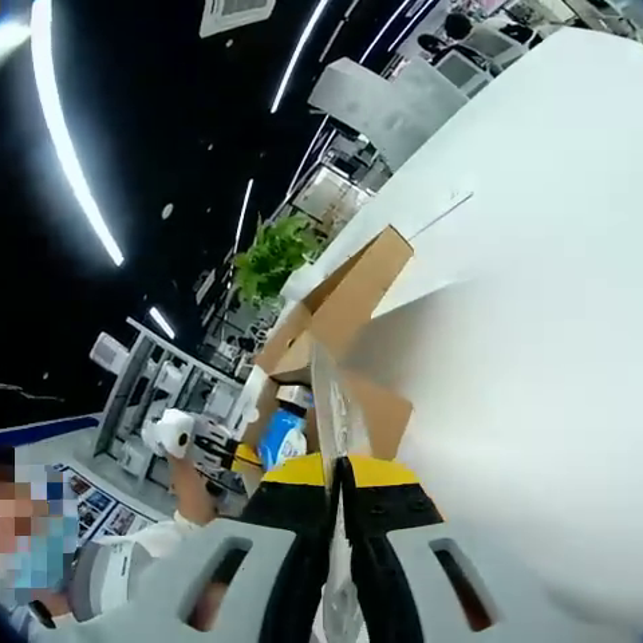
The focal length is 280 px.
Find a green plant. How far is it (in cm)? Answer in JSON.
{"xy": [284, 244], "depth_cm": 89.3}
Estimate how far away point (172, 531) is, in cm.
42.3
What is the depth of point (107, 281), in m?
2.43
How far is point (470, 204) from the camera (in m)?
0.33
